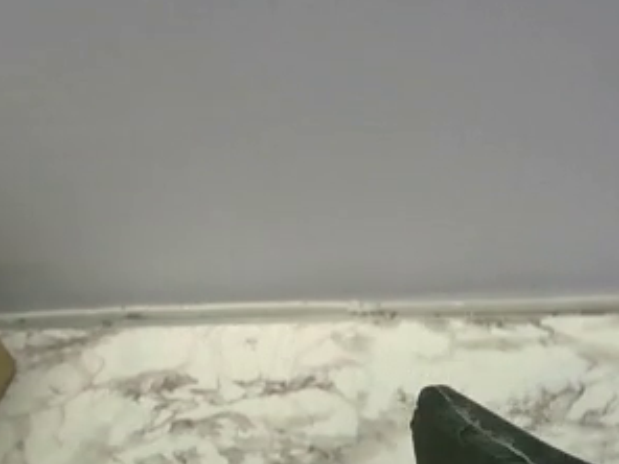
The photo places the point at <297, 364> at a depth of 79 cm.
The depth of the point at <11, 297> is 98 cm.
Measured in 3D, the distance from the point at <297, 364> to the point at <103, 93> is 31 cm.
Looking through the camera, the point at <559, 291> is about 76 cm away.
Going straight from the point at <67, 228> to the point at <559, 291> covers 49 cm.
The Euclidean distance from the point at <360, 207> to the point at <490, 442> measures 63 cm.
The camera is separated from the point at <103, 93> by 70 cm.
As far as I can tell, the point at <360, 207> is 74 cm from the camera.
